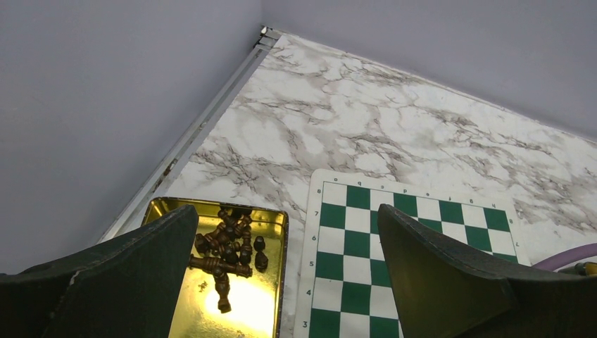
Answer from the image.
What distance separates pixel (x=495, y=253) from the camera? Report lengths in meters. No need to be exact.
0.44 m.
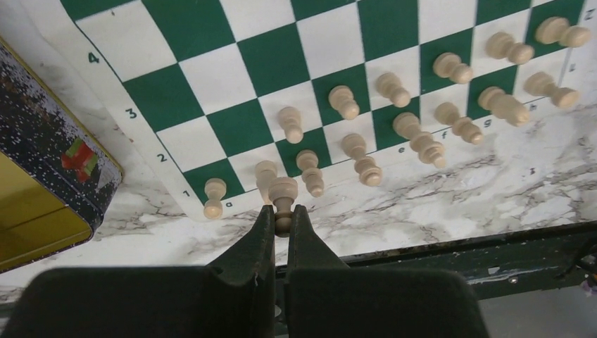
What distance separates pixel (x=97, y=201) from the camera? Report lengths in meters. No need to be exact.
0.19 m.
